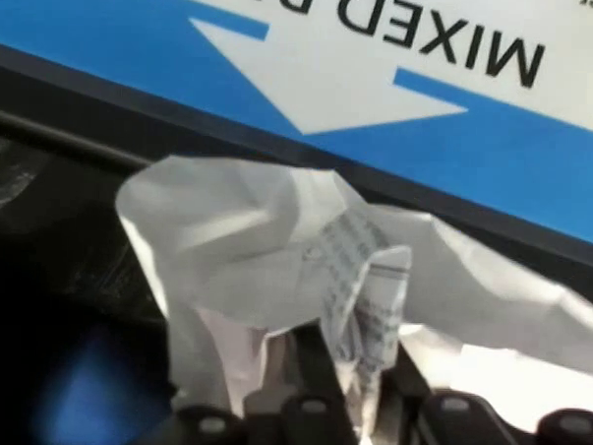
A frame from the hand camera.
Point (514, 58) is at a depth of 25.8 cm.
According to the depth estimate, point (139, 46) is 23.7 cm from the camera.
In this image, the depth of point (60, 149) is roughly 23.2 cm.
